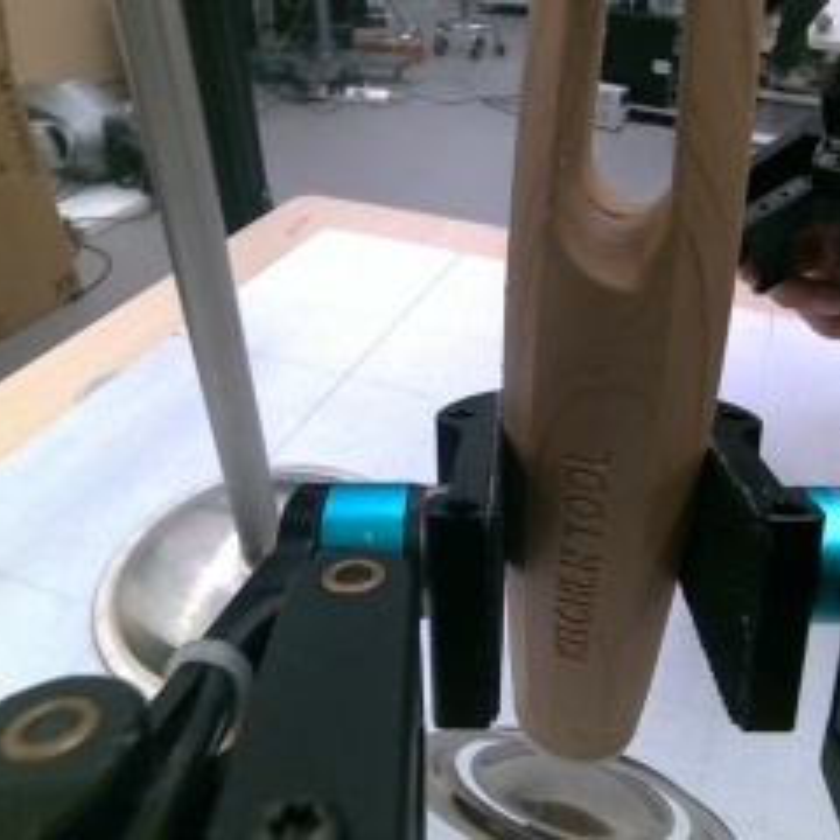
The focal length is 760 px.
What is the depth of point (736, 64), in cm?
7.0
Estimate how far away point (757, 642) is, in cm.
8.2
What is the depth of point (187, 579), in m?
0.342
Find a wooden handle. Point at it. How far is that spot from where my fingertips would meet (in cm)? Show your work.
Where the fingertips would meet: at (583, 469), depth ≈ 11.4 cm
Wooden handle: at (617, 264), depth ≈ 8.0 cm
Forward = object depth − fingertip depth = 8.0 − 11.4 = -3.4 cm
Right of the fingertips ≈ 0.1 cm
Down from the fingertips ≈ -2.4 cm
Total distance = √(forward² + right² + down²) = √((-3.4)² + 0.1² + (-2.4)²) = 4.2 cm
